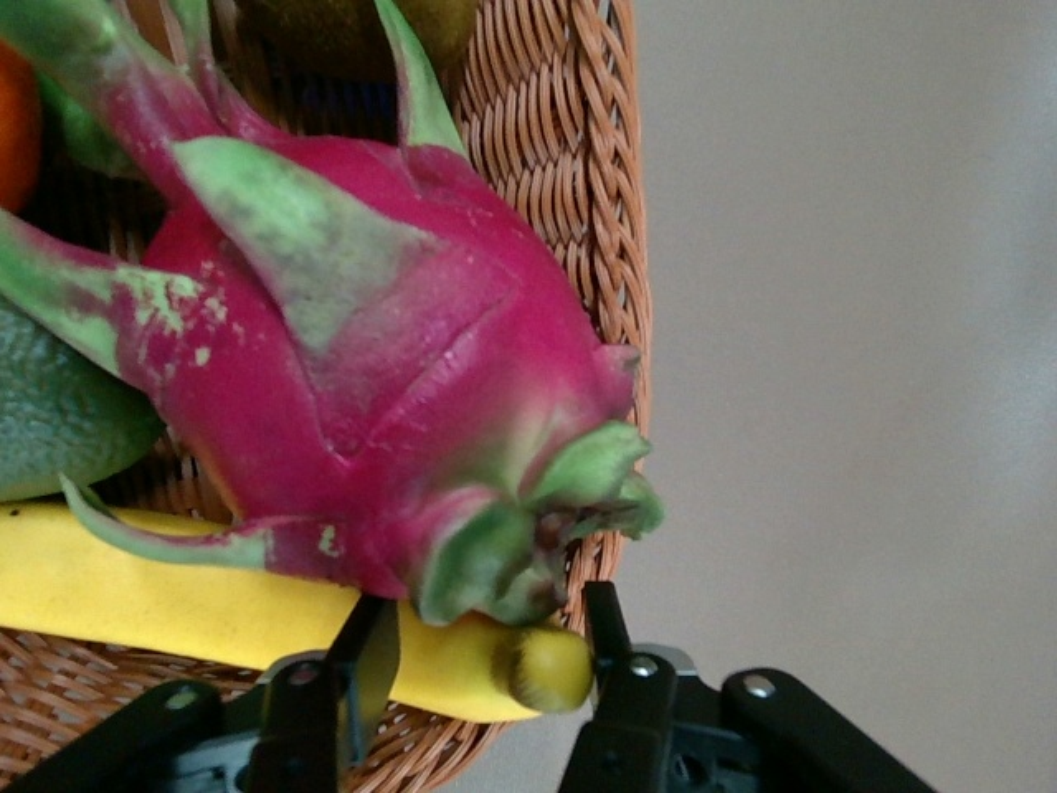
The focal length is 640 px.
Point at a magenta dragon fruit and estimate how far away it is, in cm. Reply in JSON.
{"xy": [387, 375], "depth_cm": 11.4}
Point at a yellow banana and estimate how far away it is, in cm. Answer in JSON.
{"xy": [68, 585], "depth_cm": 16.5}
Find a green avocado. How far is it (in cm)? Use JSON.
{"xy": [71, 420], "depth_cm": 15.2}
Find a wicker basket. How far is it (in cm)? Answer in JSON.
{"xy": [540, 91], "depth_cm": 17.9}
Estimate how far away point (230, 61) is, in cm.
19.1
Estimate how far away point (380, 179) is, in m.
0.123
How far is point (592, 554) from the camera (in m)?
0.180
